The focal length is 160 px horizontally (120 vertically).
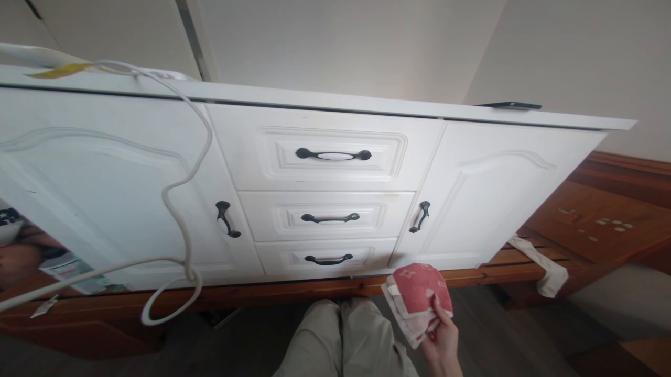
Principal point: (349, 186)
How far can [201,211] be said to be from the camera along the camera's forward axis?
348mm

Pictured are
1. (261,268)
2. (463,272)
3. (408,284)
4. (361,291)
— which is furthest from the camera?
(463,272)

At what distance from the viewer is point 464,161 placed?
0.36m

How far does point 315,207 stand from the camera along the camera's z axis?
0.39m

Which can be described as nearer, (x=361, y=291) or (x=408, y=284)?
(x=408, y=284)

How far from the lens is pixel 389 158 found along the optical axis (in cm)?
33.2

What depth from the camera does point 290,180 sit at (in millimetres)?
332

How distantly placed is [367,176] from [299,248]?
34.6cm

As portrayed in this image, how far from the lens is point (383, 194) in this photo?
38.6cm

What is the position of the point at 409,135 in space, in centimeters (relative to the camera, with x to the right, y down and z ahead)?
(11.1, -12.5, 30.2)

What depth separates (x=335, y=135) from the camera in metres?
0.29

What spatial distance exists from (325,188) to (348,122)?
0.582 feet

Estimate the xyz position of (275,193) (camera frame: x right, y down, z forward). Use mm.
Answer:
(-159, 23, 352)

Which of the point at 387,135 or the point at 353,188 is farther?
the point at 353,188

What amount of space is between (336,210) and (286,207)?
0.381 ft

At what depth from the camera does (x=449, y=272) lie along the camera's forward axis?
68.8cm

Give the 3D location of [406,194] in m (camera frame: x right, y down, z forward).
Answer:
(0.137, 0.026, 0.393)

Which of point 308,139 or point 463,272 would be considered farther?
point 463,272

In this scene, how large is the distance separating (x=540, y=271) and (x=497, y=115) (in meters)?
1.01

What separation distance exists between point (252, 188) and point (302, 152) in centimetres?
15.2

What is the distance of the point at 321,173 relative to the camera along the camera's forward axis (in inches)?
13.04

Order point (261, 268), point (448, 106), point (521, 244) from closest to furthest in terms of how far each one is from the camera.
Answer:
1. point (448, 106)
2. point (261, 268)
3. point (521, 244)

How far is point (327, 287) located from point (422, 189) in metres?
0.56
